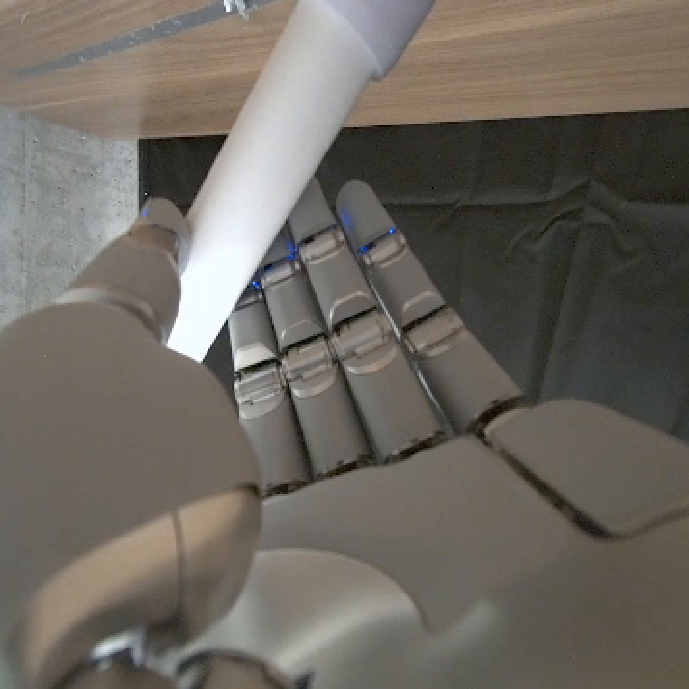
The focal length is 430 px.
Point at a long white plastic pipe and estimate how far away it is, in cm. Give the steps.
Position in the image: (346, 37)
Edges: (232, 129), (308, 179)
Size in pixels = sqrt((308 - 232)^2 + (179 - 129)^2) = 91 px
Real size: about 2.3 cm
Distance from the camera = focal length * real size / size in pixels = 430 * 2.3 / 91 = 10.9 cm
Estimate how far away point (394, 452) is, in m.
0.096
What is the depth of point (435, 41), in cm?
32.0
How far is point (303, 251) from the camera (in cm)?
12.9
